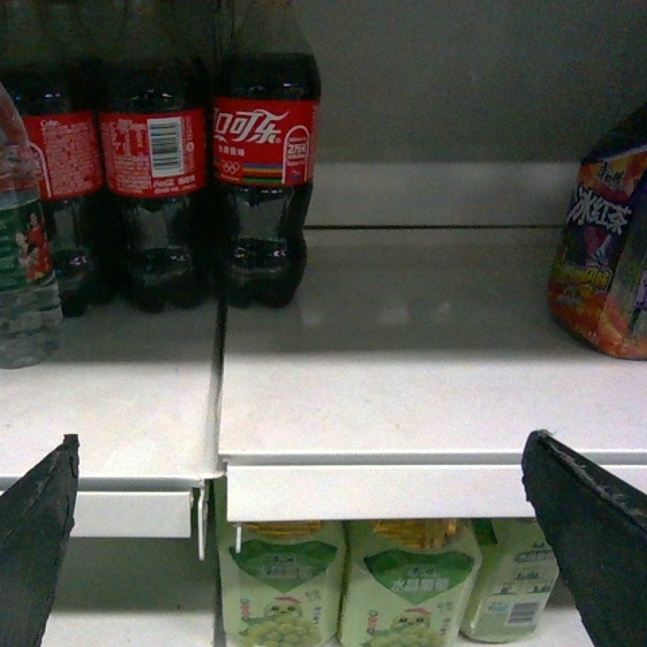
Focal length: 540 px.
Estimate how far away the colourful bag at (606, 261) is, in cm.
38.1
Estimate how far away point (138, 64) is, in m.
0.367
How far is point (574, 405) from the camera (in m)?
0.335
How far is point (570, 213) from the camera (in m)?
0.398
